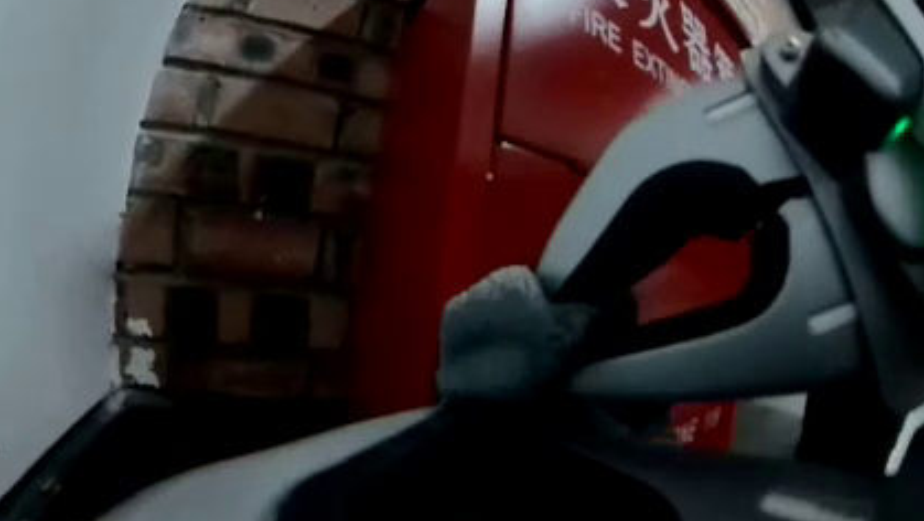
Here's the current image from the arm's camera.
1. The small grey cloth — how wide is it in reality? Roughly is fine.
About 4 cm.
2. What distance separates the small grey cloth from the camera? Roughly is fine.
About 9 cm.
